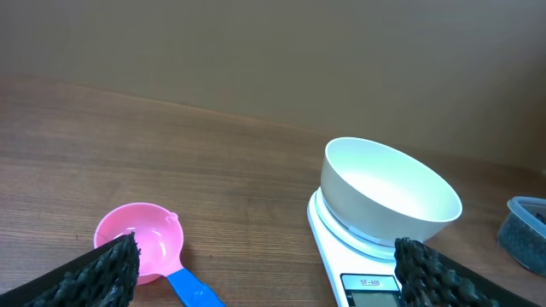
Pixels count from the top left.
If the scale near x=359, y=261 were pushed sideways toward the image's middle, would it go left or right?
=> Left
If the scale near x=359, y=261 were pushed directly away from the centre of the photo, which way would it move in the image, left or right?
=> Right
